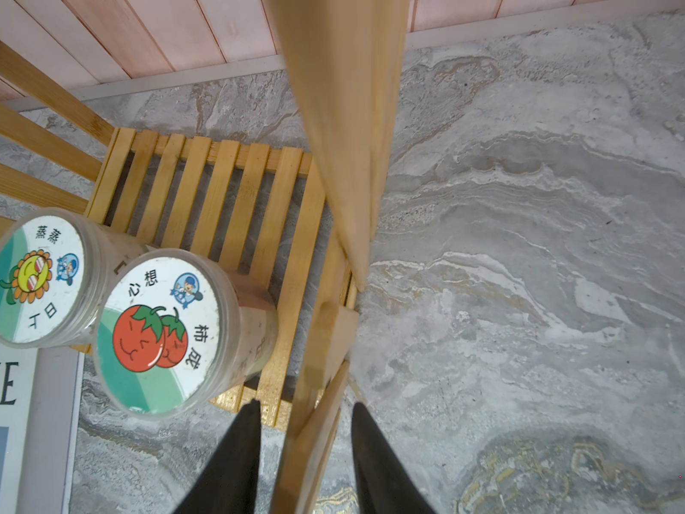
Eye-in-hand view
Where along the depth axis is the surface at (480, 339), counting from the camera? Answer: 9.1 inches
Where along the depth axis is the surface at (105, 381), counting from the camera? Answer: 5.2 inches
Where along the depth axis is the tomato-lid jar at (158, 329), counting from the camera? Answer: 5.4 inches
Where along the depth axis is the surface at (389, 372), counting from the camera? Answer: 9.1 inches
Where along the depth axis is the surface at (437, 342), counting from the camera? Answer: 9.2 inches
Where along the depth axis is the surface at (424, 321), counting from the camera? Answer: 9.3 inches
